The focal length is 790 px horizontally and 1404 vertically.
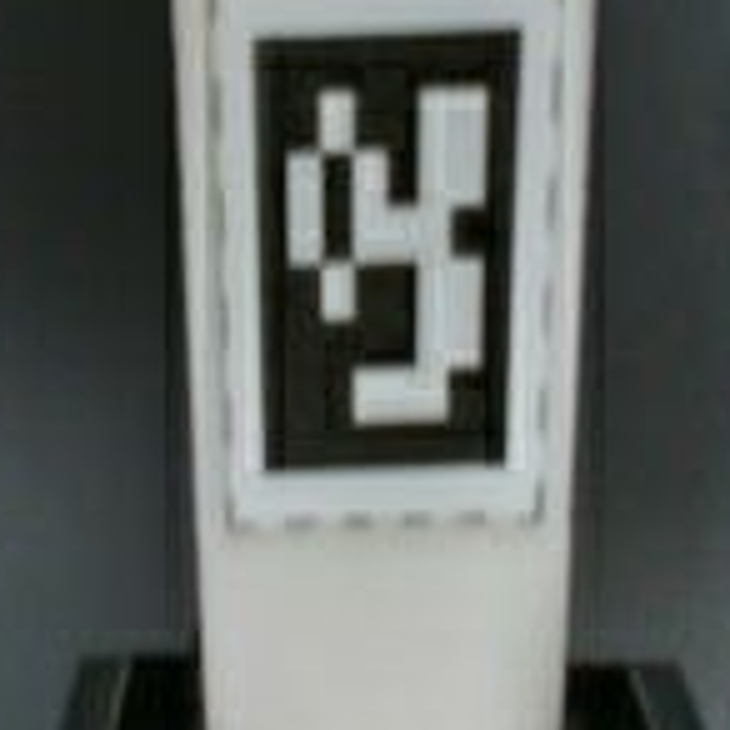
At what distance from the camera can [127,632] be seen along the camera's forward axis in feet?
0.34

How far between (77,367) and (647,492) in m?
0.07

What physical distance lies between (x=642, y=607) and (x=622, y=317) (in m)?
0.02

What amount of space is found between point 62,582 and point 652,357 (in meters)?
0.08

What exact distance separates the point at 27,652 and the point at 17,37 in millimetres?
45

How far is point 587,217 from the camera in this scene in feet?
0.31

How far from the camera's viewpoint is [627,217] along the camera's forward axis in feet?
0.31

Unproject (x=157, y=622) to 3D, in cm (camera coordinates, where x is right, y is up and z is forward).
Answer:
(-2.7, -1.9, 10.3)

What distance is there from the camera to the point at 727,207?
95 millimetres

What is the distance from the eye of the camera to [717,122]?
93 mm

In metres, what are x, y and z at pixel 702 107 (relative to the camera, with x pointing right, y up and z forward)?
(0.039, 0.017, 0.092)

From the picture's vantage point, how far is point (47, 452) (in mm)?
97

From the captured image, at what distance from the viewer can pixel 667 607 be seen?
10.5 cm

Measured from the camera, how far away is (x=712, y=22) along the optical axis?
9.0cm

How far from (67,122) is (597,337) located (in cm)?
6.4

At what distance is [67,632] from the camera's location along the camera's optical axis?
0.10 m

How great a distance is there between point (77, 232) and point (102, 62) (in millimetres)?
12

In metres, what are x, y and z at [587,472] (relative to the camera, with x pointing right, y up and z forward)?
(0.028, -0.008, 0.101)
